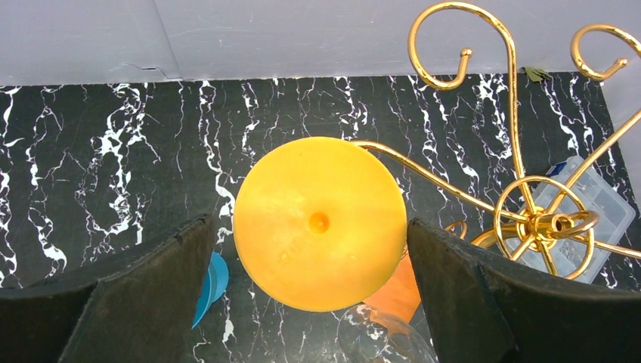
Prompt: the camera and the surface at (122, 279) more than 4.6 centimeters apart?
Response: Yes.

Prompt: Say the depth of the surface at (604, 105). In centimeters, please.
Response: From the lens, the surface at (604, 105) is about 61.1 centimeters away.

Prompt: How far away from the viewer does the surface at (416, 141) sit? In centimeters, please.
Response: From where the picture was taken, the surface at (416, 141) is about 52.9 centimeters away.

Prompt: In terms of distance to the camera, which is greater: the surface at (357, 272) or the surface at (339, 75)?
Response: Given the surface at (357, 272) and the surface at (339, 75), the farther one from the lens is the surface at (339, 75).

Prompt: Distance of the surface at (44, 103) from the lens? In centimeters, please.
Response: In this image, the depth of the surface at (44, 103) is roughly 44.5 centimeters.

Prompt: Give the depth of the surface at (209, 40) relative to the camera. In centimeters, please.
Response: The surface at (209, 40) is at a depth of 41.2 centimeters.

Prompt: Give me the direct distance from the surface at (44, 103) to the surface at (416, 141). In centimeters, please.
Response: The surface at (44, 103) and the surface at (416, 141) sit about 54.6 centimeters from each other.

